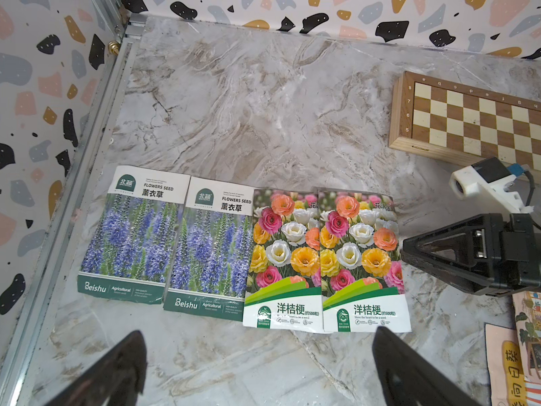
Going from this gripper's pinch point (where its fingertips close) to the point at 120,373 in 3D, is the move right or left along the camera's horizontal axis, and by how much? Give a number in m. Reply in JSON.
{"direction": "left", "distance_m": 0.047}

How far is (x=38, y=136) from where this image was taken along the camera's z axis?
32.0 cm

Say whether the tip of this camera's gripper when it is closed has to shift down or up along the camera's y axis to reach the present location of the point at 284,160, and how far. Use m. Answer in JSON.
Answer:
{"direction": "up", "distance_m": 0.115}

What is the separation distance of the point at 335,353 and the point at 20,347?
0.399m

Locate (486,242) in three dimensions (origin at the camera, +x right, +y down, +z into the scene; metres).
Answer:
(0.208, 0.035, 0.228)

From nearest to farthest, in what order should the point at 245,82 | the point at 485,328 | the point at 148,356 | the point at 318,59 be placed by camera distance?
the point at 148,356, the point at 485,328, the point at 245,82, the point at 318,59

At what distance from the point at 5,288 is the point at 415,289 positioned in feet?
1.798

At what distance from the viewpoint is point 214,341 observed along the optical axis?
10.64 inches

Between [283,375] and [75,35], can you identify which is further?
[75,35]

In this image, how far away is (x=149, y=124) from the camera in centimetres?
35.8

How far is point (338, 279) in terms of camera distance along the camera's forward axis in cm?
30.2

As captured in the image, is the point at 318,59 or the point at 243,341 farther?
the point at 318,59

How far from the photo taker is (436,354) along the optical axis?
28.7 cm

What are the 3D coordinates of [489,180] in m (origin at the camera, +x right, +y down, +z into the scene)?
(0.247, -0.024, 0.270)

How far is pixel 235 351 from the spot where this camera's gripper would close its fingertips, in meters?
0.214

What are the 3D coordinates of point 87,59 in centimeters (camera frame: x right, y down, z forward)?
(-32.3, -23.7, 39.7)

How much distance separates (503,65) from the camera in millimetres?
454

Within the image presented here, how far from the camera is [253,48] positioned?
42.5 cm

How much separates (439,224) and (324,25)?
395mm

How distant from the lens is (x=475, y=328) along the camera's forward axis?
0.301 m

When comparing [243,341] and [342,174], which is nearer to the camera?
[243,341]

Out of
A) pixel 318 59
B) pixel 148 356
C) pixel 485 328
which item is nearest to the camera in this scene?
pixel 148 356

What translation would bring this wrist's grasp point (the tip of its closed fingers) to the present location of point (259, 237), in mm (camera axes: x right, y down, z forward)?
(-12, -9, 218)

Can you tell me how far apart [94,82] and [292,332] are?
523 mm

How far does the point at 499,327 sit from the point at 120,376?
42.8 cm

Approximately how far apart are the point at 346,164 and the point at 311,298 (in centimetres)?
19.7

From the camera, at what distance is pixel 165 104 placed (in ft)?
1.221
